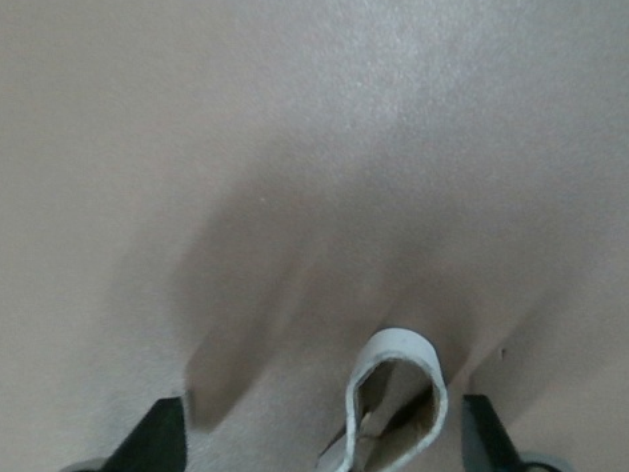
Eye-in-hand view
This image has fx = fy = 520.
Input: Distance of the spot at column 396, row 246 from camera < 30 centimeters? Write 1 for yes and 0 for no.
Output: 1
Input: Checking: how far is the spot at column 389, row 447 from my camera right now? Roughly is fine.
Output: roughly 15 centimeters
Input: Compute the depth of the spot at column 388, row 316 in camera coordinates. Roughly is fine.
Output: roughly 15 centimeters
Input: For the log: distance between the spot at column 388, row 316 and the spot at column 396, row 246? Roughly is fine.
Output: roughly 2 centimeters
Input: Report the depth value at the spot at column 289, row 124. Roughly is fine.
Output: roughly 14 centimeters
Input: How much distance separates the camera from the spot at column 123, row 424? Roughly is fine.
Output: roughly 16 centimeters
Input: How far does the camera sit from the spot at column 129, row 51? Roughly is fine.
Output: roughly 14 centimeters
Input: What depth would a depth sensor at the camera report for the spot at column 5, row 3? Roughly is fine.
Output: roughly 15 centimeters
